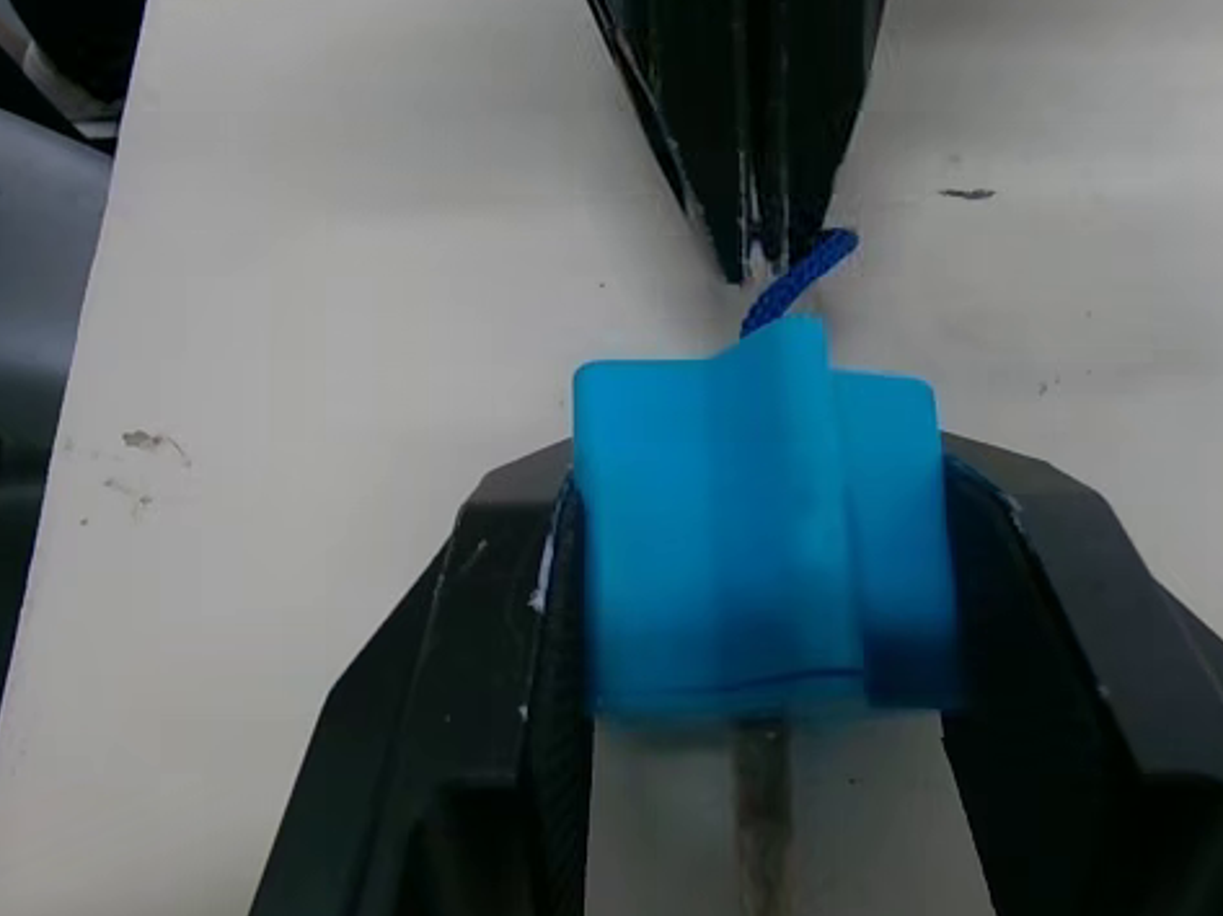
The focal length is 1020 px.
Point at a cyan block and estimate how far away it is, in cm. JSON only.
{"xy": [761, 531], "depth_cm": 7.8}
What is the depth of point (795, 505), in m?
0.08
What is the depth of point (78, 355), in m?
0.11
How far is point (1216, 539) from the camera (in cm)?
10.3
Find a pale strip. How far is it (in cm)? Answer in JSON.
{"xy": [758, 826], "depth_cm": 9.0}
